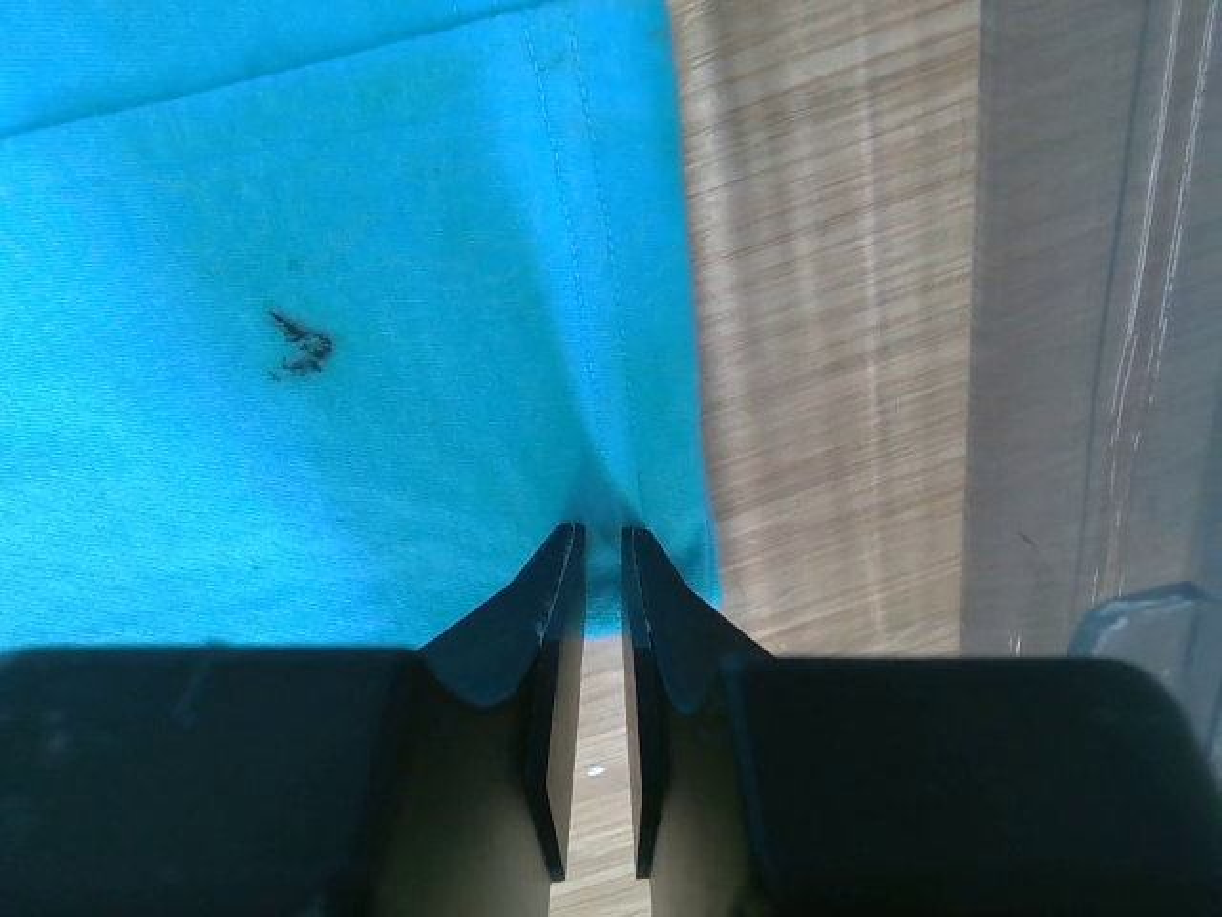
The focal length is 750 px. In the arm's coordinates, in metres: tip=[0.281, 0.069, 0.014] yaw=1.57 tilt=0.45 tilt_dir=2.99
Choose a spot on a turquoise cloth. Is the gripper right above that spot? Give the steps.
Turquoise cloth: pixel (350, 325)
Where the gripper would land: (598, 533)
Offset right in the picture: about -0.044 m
Offset up in the picture: about 0.045 m
Picture right, in the arm's axes = (cos(yaw), sin(yaw)) = (cos(1.57), sin(1.57)) = (0.001, 1.000)
Picture up, in the arm's axes = (-sin(yaw), cos(yaw)) = (-1.000, 0.001)
Move = offset right * picture right + offset up * picture up = -0.044 * (0.001, 1.000) + 0.045 * (-1.000, 0.001) = (-0.045, -0.044) m
Goal = tip + move = (0.281, 0.069) + (-0.045, -0.044) = (0.236, 0.025) m
Length of the move = sqrt((-0.045)^2 + (-0.044)^2) = 0.063 m
Lined up (within 0.02 m)? 0.063 >= 0.02, so no
